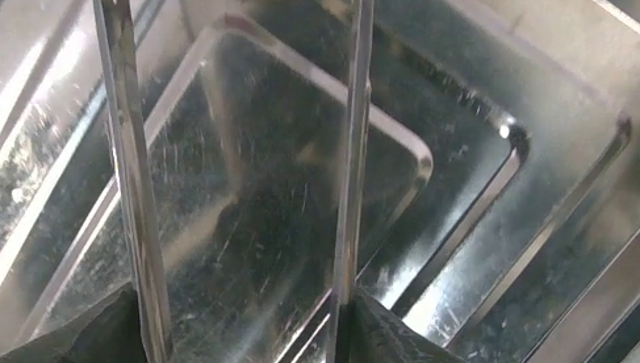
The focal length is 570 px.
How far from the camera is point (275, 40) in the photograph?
190 millimetres

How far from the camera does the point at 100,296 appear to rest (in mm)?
201

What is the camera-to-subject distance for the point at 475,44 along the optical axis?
0.620 feet

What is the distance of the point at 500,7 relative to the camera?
188 mm

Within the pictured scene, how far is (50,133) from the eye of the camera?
0.642 ft

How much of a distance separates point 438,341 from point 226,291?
0.08 meters

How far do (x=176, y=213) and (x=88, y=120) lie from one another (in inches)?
1.77

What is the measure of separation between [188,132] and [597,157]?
5.29 inches

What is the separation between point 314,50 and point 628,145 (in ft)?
0.34

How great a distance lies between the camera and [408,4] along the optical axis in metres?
0.19

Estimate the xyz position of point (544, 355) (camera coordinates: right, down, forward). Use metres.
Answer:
(0.077, 0.060, 0.197)

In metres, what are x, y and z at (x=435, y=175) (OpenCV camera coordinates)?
(0.038, -0.002, 0.193)

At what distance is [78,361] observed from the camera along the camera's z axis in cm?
8.7

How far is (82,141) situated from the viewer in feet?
0.64

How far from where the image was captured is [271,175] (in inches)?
7.67

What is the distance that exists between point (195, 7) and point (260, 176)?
60 mm

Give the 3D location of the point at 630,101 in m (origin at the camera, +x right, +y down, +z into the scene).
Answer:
(0.097, -0.024, 0.189)

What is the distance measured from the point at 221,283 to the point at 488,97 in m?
0.11
